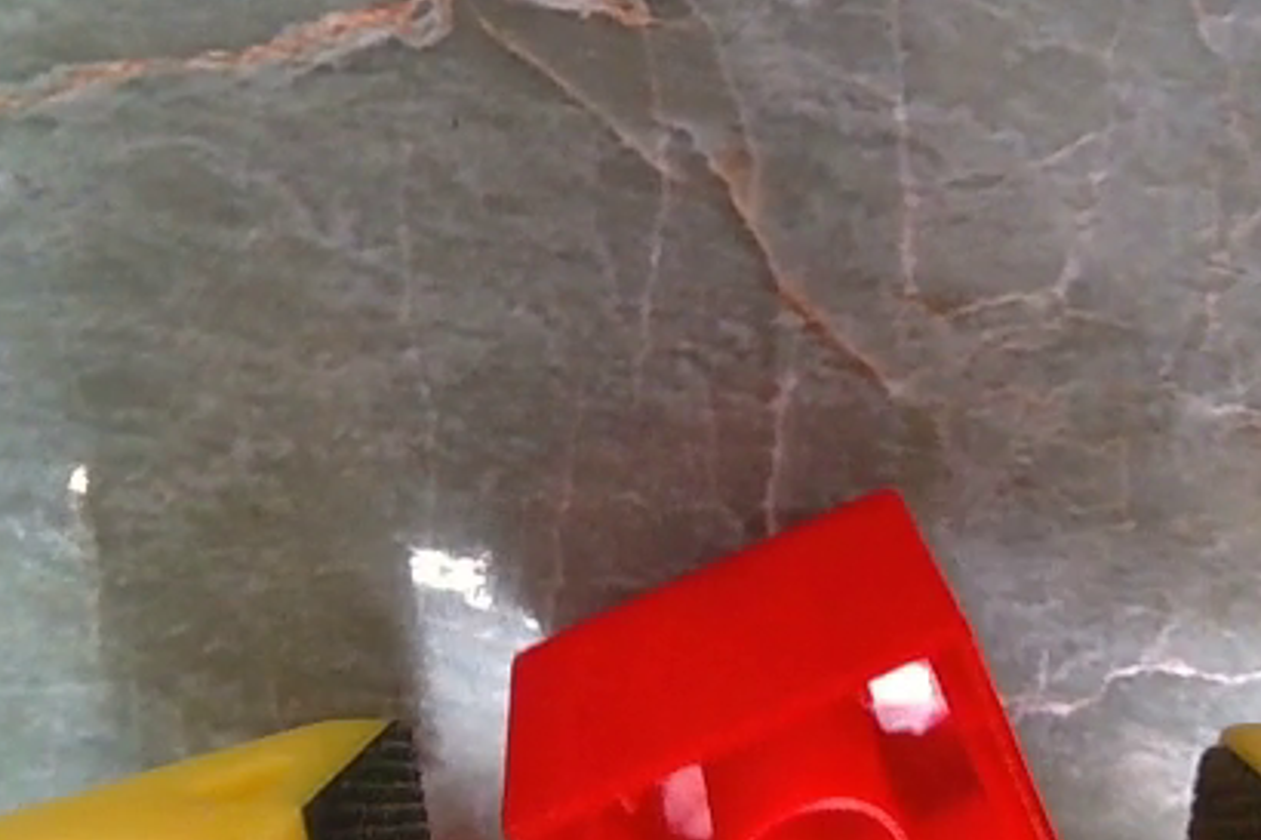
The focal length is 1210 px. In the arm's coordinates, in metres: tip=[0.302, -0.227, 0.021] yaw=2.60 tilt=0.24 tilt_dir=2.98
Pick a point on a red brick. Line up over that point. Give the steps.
Red brick: at (745, 730)
Going straight down, the gripper lands at: (806, 780)
Error right in the image ≈ -0.007 m
Error up in the image ≈ 0.015 m
Image right, in the arm's axes = (cos(yaw), sin(yaw)) = (cos(2.60), sin(2.60)) = (-0.857, 0.516)
Image up, in the arm's axes = (-sin(yaw), cos(yaw)) = (-0.516, -0.857)
Move = error right * image right + error up * image up = -0.007 * (-0.857, 0.516) + 0.015 * (-0.516, -0.857) = (-0.002, -0.016) m
New position = tip + move = (0.302, -0.227) + (-0.002, -0.016) = (0.300, -0.243) m
Distance to move = sqrt((-0.002)^2 + (-0.016)^2) = 0.016 m
Already lined up (within 0.02 m)? 0.016 < 0.02, so yes
